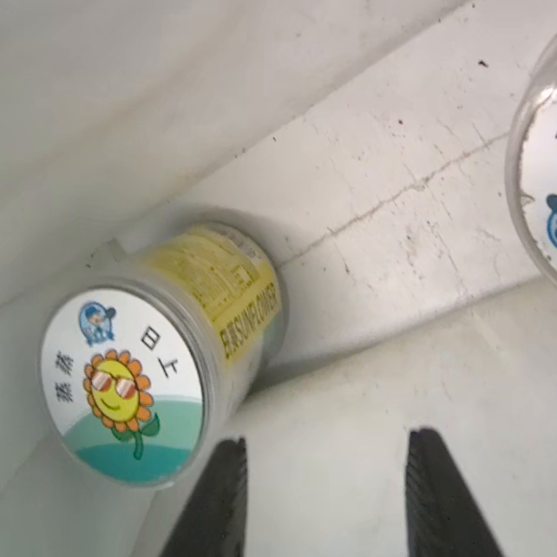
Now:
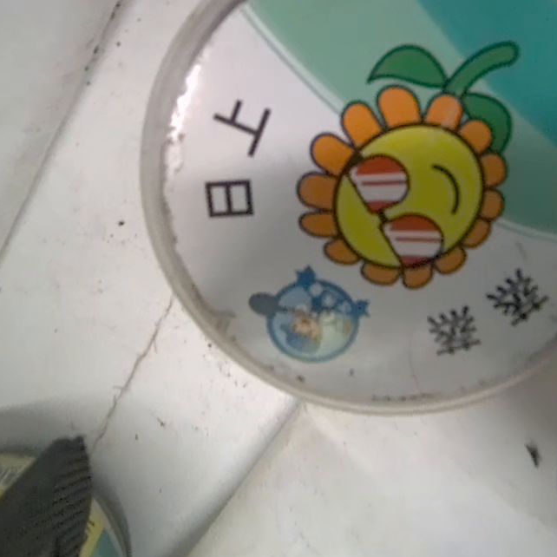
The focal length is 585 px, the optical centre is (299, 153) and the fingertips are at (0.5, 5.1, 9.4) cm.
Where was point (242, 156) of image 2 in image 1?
out of view
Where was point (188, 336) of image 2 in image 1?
[398, 221]
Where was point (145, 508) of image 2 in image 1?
[307, 318]
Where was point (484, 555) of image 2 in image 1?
out of view
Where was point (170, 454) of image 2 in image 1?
[342, 293]
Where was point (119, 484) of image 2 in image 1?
[295, 293]
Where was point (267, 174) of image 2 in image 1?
out of view
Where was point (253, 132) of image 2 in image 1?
out of view
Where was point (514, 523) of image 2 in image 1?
out of view
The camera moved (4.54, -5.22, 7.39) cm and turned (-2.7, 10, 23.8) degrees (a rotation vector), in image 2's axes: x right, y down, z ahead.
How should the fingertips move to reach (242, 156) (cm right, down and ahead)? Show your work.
Match in image 1: out of view, so can't triangulate
Depth ≈ 10.2 cm
Right of the camera = (x − centre x) × depth ÷ focal length = (242 − 299) × 10.2 ÷ 585 = -1.0 cm
Down from the camera = (y − centre y) × depth ÷ focal length = (156 − 153) × 10.2 ÷ 585 = 0.1 cm
Offset = (right, down, depth) − fingertips = (-1.0, 0.1, 10.2) − (0.5, 5.1, 9.4) = (-1.5, -5.0, 0.8) cm
Would closing now pinch that exact spot? no
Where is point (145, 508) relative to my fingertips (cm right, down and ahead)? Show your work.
Match in image 1: (307, 318)
Lens distortion: small
With the camera's turn undone = (307, 318) rotated by (2.7, -10, -23.8) degrees = (268, 294)
Disparity in y = 294 − 508 = -214 px
Pixels from centre = 294 − 153 = 141 px
Depth = (focal length × move down − pixels from centre × move ahead) ÷ disparity = (585 × (-5.22) − 141 × 7.39) ÷ (-214) = (-3053.7 − 1041.99) ÷ (-214) = -4095.69 ÷ (-214) = 19.1 cm
Right of the camera ≈ -5.0 cm
Down from the camera ≈ 10.9 cm
Offset = (right, down, depth) − fingertips = (-5.0, 10.9, 19.1) − (0.5, 5.1, 9.4) = (-5.5, 5.8, 9.7) cm
Would closing now pinch that exact spot? no
